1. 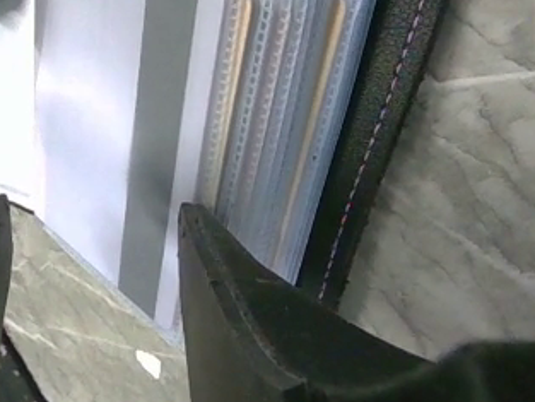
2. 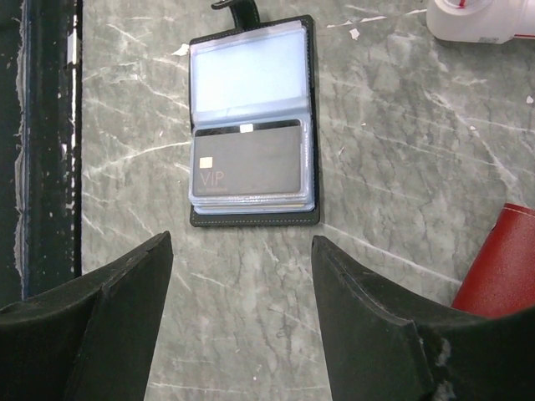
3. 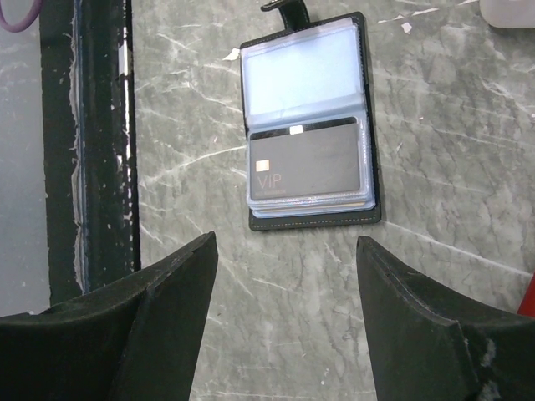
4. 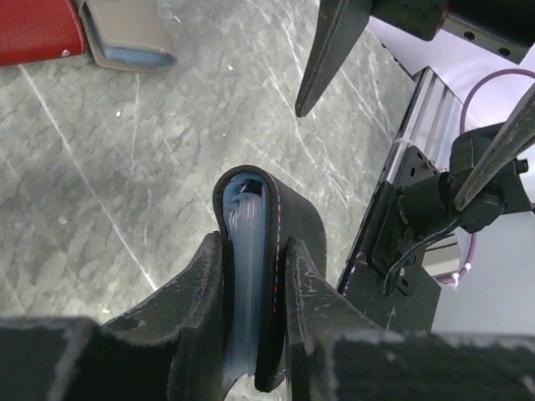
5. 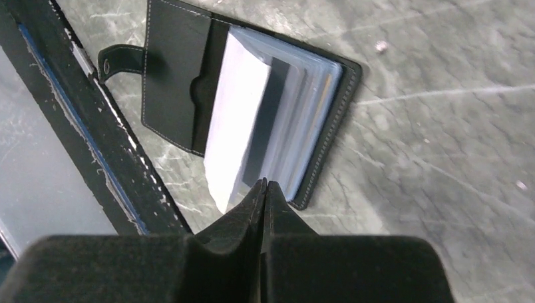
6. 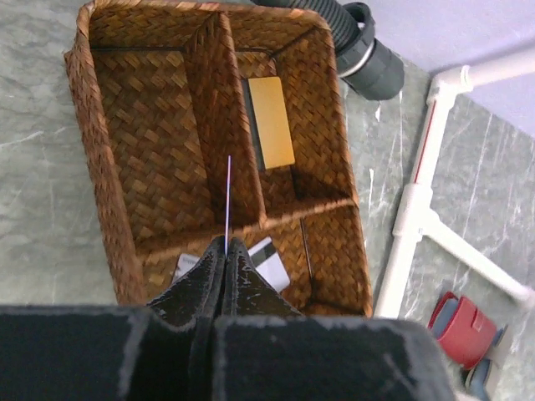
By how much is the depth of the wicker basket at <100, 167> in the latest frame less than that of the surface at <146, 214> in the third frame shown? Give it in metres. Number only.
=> 0.135
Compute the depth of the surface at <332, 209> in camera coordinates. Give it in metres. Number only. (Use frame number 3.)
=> 0.261
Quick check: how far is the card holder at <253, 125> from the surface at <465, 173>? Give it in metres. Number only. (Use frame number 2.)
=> 0.150
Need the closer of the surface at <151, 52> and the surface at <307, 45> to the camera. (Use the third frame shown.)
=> surface at <307, 45>
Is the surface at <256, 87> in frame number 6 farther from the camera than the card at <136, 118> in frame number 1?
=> yes
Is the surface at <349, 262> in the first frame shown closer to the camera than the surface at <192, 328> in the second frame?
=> yes
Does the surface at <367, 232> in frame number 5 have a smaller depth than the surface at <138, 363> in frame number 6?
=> no
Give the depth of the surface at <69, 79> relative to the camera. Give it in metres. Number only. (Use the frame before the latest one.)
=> 0.298
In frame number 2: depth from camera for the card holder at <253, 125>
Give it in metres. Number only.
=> 0.273
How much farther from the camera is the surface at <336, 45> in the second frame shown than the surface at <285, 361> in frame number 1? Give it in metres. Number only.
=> 0.197
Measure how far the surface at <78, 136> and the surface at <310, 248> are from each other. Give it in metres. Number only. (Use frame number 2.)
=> 0.245
